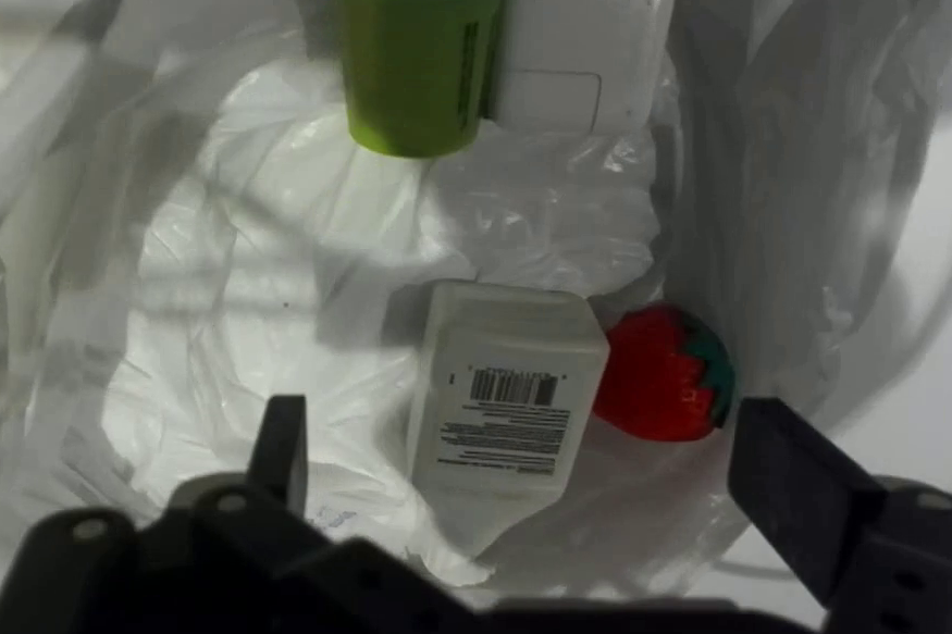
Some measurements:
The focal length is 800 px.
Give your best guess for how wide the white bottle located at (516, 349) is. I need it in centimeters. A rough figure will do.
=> Around 6 centimeters
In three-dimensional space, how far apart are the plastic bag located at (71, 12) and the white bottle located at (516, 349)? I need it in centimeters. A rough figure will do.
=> Around 16 centimeters
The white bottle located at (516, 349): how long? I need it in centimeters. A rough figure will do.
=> Around 10 centimeters
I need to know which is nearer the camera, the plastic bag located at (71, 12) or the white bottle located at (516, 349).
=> The plastic bag
